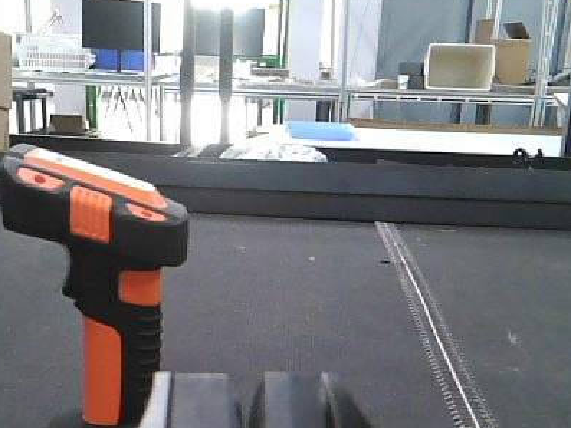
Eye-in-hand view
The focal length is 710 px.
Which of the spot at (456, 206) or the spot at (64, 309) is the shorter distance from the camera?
spot at (64, 309)
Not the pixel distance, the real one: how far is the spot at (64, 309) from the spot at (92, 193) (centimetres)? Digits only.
32.3
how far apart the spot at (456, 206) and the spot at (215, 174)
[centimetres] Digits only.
35.1
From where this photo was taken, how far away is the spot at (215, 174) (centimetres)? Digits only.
104.3
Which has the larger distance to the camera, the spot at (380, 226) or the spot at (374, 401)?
spot at (380, 226)
